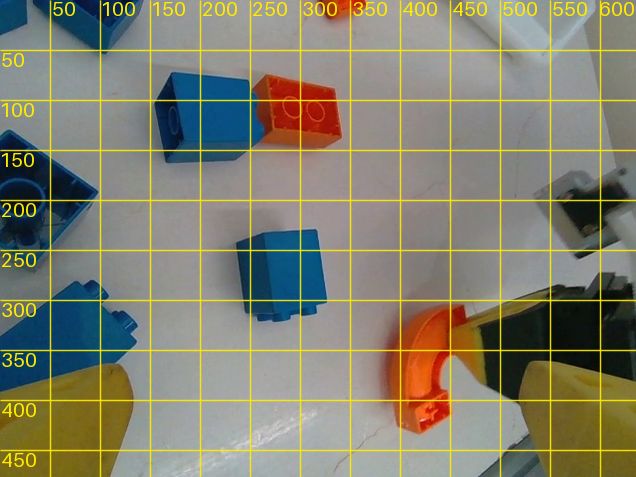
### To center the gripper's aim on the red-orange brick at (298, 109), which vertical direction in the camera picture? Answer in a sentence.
In image space, the end effector points at the red-orange brick at (298, 109) after moving up.

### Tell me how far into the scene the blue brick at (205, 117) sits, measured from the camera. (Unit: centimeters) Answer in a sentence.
The distance between the lens and the blue brick at (205, 117) is 17.5 cm.

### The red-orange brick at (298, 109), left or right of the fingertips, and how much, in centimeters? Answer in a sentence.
Seen from the wrist camera, the red-orange brick at (298, 109) is offset from the fingertips by 1.4 cm left.

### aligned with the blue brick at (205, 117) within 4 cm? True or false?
false

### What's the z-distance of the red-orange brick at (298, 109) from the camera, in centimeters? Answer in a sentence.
In this image, the depth of the red-orange brick at (298, 109) is roughly 22.1 cm.

